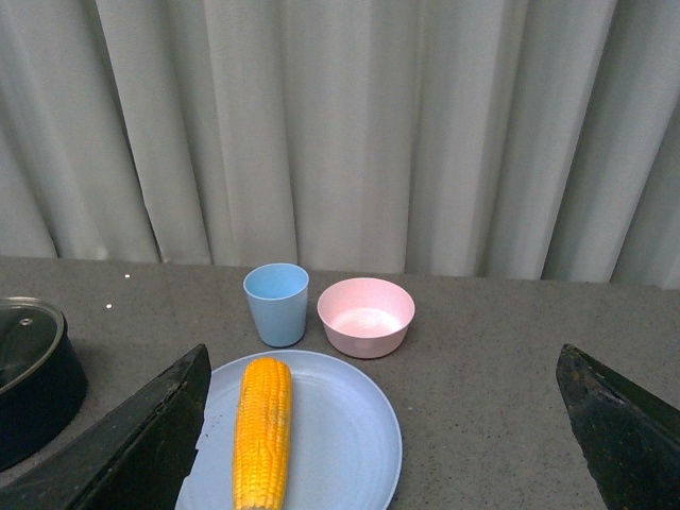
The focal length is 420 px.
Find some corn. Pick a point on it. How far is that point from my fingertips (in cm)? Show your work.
Where the fingertips would meet: at (373, 355), depth ≈ 10.0 cm
Corn: at (264, 430), depth ≈ 36.6 cm
Forward = object depth - fingertip depth = 36.6 - 10.0 = 26.6 cm
Right of the fingertips ≈ -7.4 cm
Down from the fingertips ≈ 12.6 cm
Straight-line distance = sqrt(forward^2 + right^2 + down^2) = sqrt(26.6^2 + (-7.4)^2 + 12.6^2) = 30.3 cm
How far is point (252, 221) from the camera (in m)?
0.64
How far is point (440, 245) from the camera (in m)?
0.66
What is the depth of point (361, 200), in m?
0.61
